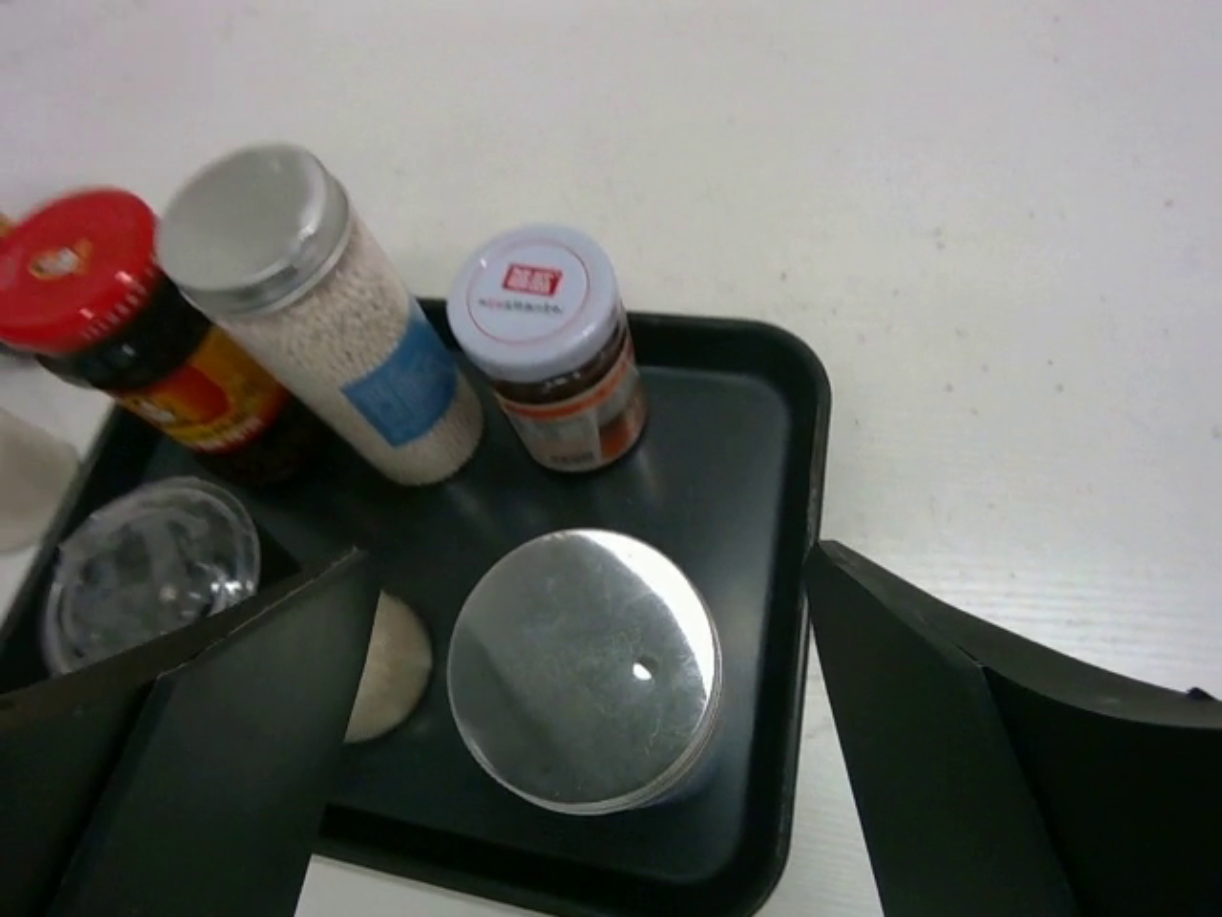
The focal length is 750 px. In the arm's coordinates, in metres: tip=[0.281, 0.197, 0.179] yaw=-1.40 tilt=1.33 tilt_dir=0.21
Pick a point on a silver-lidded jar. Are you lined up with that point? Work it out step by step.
Silver-lidded jar: at (583, 669)
Where the gripper would land if lowered vertically: (601, 583)
Gap right in the image ≈ -0.004 m
Gap up in the image ≈ -0.018 m
Image right, in the arm's axes = (cos(yaw), sin(yaw)) = (cos(-1.40), sin(-1.40)) = (0.170, -0.985)
Image up, in the arm's axes = (-sin(yaw), cos(yaw)) = (0.985, 0.170)
Move = gap right * image right + gap up * image up = -0.004 * (0.170, -0.985) + (-0.018) * (0.985, 0.170) = (-0.018, 0.001) m
New position = tip + move = (0.281, 0.197) + (-0.018, 0.001) = (0.263, 0.198) m
Distance to move = sqrt((-0.018)^2 + 0.001^2) = 0.018 m
Lined up (within 0.02 m)? 0.018 < 0.02, so yes
